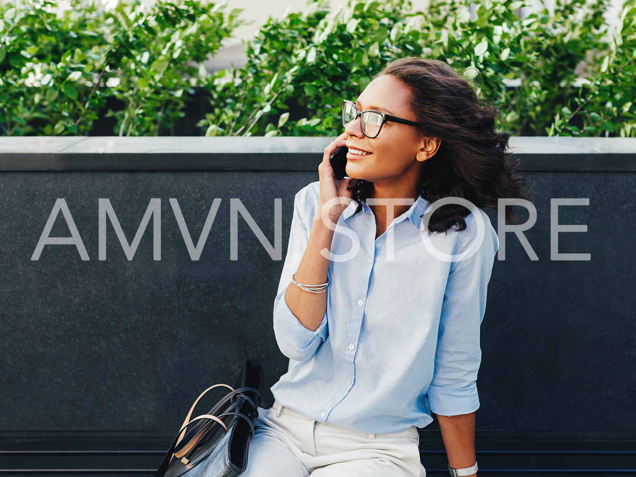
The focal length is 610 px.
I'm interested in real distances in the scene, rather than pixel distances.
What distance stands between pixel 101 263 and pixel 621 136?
3.07 meters

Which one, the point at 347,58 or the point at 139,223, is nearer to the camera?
the point at 139,223

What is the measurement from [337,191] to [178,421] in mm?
1489

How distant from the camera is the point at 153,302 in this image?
269 centimetres

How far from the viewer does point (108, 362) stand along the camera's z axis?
2728 millimetres

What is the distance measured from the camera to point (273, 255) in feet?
8.75

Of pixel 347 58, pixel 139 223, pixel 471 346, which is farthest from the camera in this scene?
pixel 347 58

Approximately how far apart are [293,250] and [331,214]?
0.63 ft

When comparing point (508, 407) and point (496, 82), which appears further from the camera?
point (496, 82)

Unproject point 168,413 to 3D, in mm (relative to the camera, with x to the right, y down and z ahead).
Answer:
(-678, 792, 2764)

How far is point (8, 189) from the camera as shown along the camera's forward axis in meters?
2.61

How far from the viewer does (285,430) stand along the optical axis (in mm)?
1935

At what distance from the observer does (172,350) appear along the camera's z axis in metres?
2.72

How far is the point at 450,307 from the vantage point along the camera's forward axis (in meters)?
1.83

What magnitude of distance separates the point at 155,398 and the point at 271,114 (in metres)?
2.09

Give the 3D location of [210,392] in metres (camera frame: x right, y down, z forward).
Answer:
(-0.50, 0.72, 2.84)

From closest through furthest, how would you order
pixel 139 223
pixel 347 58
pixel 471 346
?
pixel 471 346
pixel 139 223
pixel 347 58

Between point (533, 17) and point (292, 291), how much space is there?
8.53 feet

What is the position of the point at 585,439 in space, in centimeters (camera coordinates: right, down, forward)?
(122, 92, 278)

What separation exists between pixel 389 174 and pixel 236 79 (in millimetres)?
2338

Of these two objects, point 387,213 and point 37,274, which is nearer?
point 387,213

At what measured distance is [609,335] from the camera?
106 inches

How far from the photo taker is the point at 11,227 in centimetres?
263
